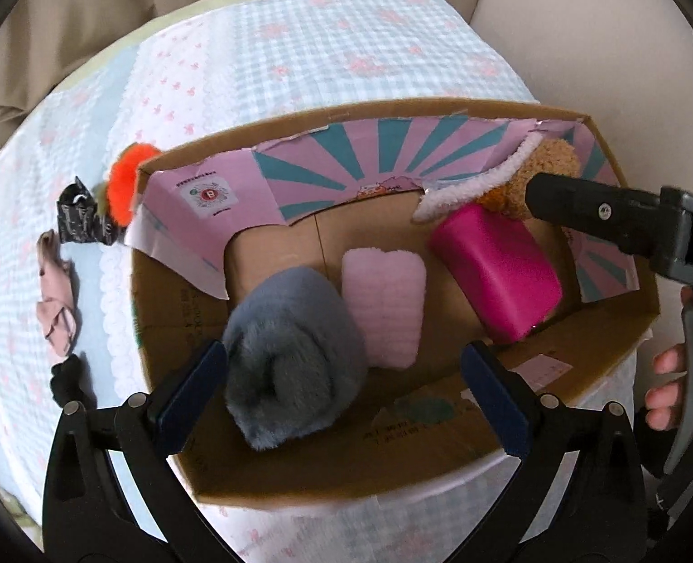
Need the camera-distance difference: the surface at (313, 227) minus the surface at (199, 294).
Roughly 4.5 cm.
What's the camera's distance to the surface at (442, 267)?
Roughly 20.3 cm.
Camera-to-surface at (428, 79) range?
Roughly 22.2 cm.
